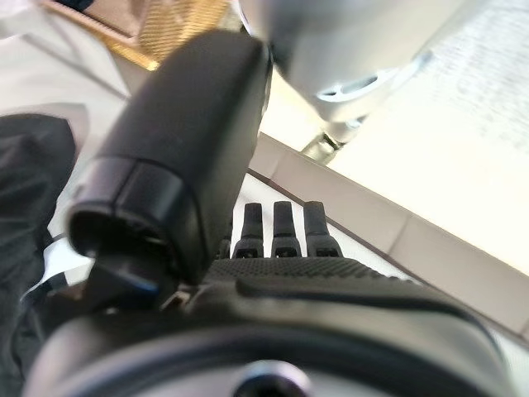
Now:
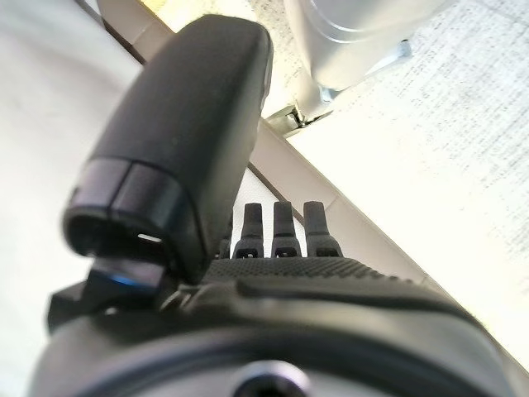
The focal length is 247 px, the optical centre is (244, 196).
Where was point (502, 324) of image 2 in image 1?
out of view
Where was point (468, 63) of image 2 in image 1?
[500, 50]
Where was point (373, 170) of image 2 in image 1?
[431, 180]
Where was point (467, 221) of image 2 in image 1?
out of view
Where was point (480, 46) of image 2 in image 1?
[506, 31]
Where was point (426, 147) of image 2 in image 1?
[483, 143]
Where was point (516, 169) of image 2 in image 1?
out of view
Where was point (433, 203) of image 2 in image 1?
[512, 201]
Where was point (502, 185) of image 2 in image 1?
out of view
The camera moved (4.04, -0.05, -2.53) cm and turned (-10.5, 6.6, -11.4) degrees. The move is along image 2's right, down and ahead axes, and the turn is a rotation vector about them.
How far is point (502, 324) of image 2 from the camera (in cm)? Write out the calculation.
Match in image 1: out of view, so can't triangulate
Estimated depth: about 67.1 cm
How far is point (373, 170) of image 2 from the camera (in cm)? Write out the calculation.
Match in image 1: (431, 180)
Lens distortion: small
With the camera's turn undone = (431, 180) rotated by (10.5, -6.6, 11.4) degrees = (396, 170)
Disparity in x = 396 - 373 = 23 px
Pixels from centre = 396 - 244 = 152 px
Depth = (focal length * move right - pixels from centre * move ahead) / disparity = (247 * 4.04 - 152 * (-2.53)) / 23 = (997.88 - (-384.56)) / 23 = 1382.44 / 23 = 60.1 cm
